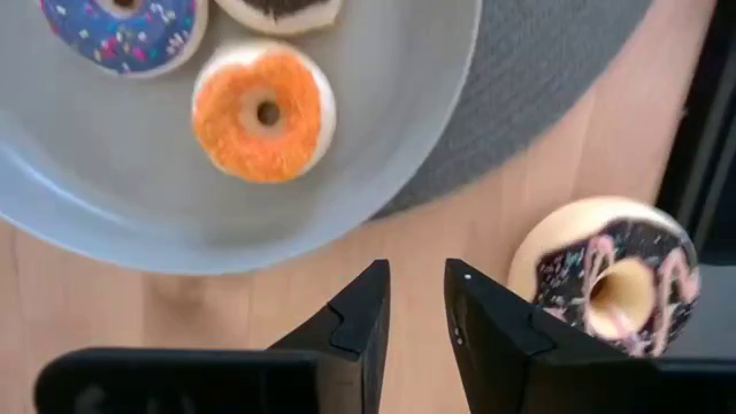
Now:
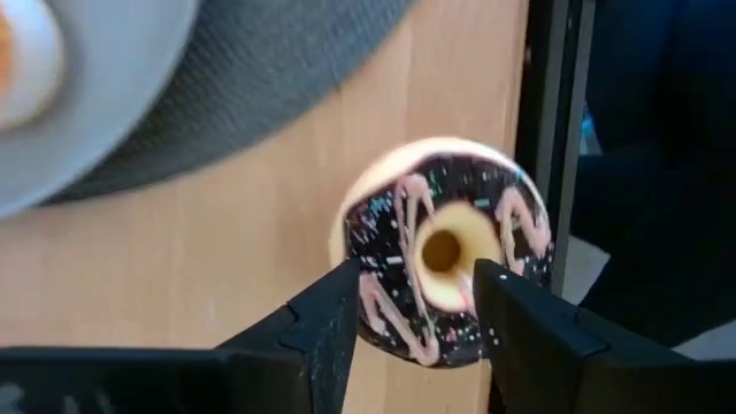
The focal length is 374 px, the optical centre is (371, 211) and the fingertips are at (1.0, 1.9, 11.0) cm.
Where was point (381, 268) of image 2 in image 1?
[566, 305]
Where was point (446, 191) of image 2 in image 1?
[626, 250]
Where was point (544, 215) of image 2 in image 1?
[696, 271]
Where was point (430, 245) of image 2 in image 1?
[595, 286]
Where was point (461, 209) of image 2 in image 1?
[631, 263]
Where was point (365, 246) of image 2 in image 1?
[554, 288]
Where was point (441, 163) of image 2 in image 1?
[625, 228]
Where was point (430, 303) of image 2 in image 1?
[596, 333]
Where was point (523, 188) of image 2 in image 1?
[685, 249]
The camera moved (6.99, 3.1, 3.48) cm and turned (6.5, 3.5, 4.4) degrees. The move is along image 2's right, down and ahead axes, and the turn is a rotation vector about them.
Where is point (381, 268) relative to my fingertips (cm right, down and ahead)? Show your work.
Match in image 1: (566, 305)
Lens distortion: small
Corrected for the turn = (566, 305) rotated by (-6.5, -3.5, -4.4) degrees = (552, 333)
Shift in x = 552 - 381 = 171 px
Pixels from centre = 552 - 371 = 181 px
Depth = (focal length * move right - pixels from centre * move ahead) / shift = (374 * 6.99 - 181 * 3.48) / 171 = (2614.26 - 629.88) / 171 = 1984.38 / 171 = 11.6 cm
Right of the camera = (x - centre x) * depth / focal length = (381 - 371) * 11.6 / 374 = 0.3 cm
Down from the camera = (y - centre y) * depth / focal length = (268 - 211) * 11.6 / 374 = 1.8 cm
Offset = (right, down, depth) - fingertips = (0.3, 1.8, 11.6) - (1.0, 1.9, 11.0) = (-0.7, -0.1, 0.6) cm
Between the fingers? maybe
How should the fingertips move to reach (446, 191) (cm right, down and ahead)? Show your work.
Match in image 1: (626, 250)
Lens distortion: small
Corrected for the turn = (626, 250) rotated by (-6.5, -3.5, -4.4) degrees = (601, 273)
Shift in x = 601 - 446 = 155 px
Pixels from centre = 601 - 371 = 230 px
Depth = (focal length * move right - pixels from centre * move ahead) / shift = (374 * 6.99 - 230 * 3.48) / 155 = (2614.26 - 800.4) / 155 = 1813.86 / 155 = 11.7 cm
Right of the camera = (x - centre x) * depth / focal length = (446 - 371) * 11.7 / 374 = 2.3 cm
Down from the camera = (y - centre y) * depth / focal length = (191 - 211) * 11.7 / 374 = -0.6 cm
Offset = (right, down, depth) - fingertips = (2.3, -0.6, 11.7) - (1.0, 1.9, 11.0) = (1.3, -2.5, 0.7) cm
Between the fingers? no
